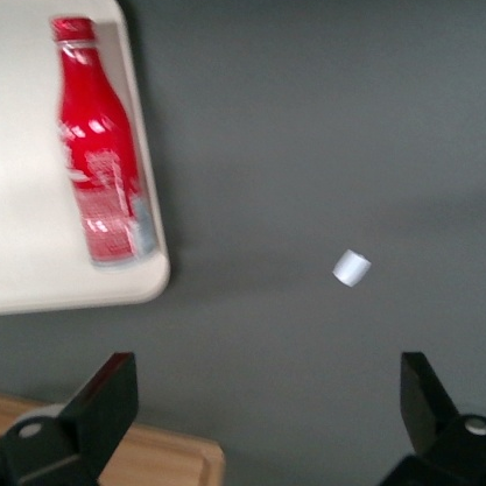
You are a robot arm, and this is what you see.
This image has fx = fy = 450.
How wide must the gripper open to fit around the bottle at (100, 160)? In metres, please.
0.048 metres
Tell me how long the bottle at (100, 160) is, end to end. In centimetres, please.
18.7 centimetres
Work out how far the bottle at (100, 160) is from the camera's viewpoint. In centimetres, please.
34.3 centimetres
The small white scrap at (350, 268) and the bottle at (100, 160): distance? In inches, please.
9.1 inches
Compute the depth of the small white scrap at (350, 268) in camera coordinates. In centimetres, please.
41.1 centimetres
